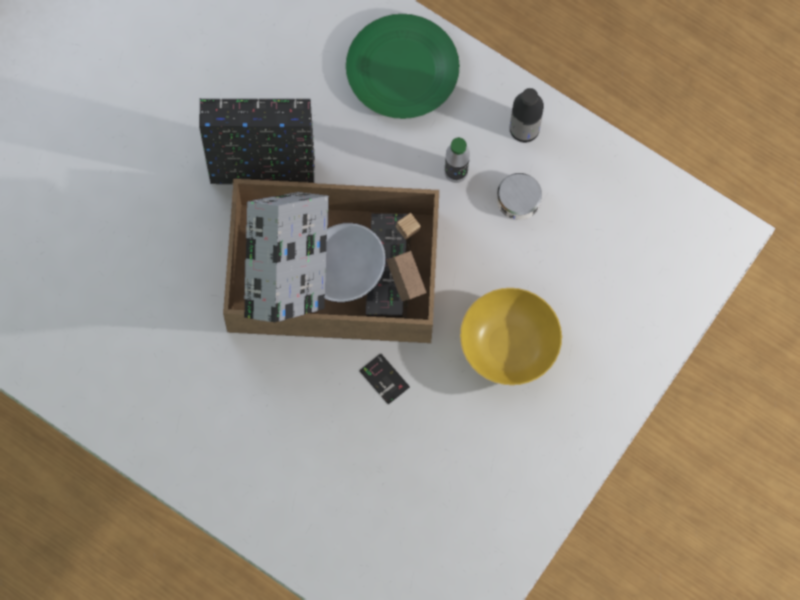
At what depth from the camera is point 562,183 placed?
14.170ft

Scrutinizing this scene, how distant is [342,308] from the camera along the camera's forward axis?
4.237m

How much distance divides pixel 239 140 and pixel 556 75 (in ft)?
4.844

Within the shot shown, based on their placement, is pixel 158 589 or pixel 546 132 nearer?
pixel 546 132

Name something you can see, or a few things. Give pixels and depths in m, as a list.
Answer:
- bottle [457,160]: 4.214 m

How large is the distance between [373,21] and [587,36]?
115.0 cm

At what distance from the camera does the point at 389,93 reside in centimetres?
436.7

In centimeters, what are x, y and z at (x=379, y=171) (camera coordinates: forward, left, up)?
(432.3, 3.9, 24.4)

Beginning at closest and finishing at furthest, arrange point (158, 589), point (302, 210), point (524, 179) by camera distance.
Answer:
point (302, 210) < point (524, 179) < point (158, 589)

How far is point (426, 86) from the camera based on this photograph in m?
4.372

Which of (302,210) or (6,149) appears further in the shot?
(6,149)

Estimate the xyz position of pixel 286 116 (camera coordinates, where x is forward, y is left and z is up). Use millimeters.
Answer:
(4039, 202, 326)

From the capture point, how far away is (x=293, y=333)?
4206 mm

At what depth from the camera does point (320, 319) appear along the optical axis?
161.90 inches

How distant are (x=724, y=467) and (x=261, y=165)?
1.471 m

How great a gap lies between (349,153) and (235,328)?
0.415 m

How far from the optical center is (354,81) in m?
4.358

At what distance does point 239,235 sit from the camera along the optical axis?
4278 millimetres
